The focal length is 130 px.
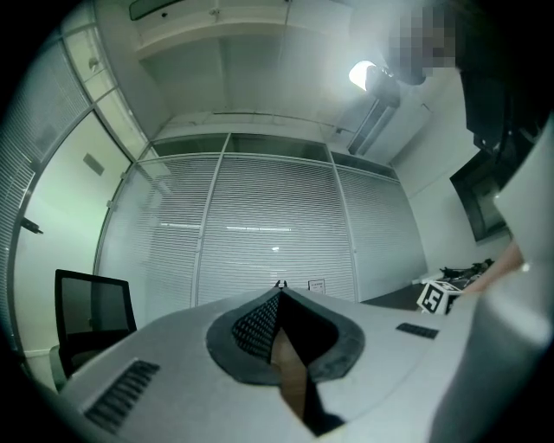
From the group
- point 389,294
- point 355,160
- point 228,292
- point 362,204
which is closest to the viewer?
point 228,292

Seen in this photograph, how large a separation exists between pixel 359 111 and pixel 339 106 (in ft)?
1.169

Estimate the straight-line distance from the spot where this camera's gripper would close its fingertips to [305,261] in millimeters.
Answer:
929

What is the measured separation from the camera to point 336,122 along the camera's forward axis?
181.7cm

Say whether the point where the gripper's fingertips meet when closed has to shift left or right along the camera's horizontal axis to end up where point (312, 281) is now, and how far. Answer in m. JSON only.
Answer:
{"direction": "right", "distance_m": 0.216}

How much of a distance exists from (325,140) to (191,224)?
76.55 inches

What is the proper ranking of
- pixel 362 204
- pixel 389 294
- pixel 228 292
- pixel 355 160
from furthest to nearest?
pixel 355 160 → pixel 362 204 → pixel 389 294 → pixel 228 292

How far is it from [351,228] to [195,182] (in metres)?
1.550

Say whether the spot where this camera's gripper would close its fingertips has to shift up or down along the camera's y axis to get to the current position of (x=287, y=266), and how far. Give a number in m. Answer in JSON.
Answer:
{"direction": "down", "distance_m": 0.282}

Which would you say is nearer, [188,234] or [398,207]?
[188,234]

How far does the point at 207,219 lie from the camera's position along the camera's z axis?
38.91 inches

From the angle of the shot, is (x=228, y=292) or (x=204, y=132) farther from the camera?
(x=204, y=132)

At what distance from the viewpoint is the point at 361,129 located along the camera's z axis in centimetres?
133.8

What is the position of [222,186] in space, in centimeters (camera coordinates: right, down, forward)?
(-52.3, -33.1, 112.3)

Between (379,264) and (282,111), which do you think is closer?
(379,264)

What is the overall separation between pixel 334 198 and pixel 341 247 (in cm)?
49.7

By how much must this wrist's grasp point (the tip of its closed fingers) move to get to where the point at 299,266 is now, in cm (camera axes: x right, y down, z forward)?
(13.9, 28.8, 85.1)

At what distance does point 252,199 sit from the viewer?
1.116 meters

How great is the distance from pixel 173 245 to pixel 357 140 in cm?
241.4

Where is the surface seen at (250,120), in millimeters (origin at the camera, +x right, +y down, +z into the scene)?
(-426, -1483, 1597)

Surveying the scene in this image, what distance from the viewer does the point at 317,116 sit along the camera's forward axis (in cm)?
176.0

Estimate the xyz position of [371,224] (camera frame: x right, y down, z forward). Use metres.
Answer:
(0.966, 0.023, 1.210)

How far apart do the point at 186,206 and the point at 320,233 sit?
3.923ft

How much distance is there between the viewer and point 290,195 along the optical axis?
3.899 feet

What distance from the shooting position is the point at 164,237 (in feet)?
2.873

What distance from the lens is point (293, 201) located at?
1.170m

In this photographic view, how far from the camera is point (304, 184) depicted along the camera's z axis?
1263 millimetres
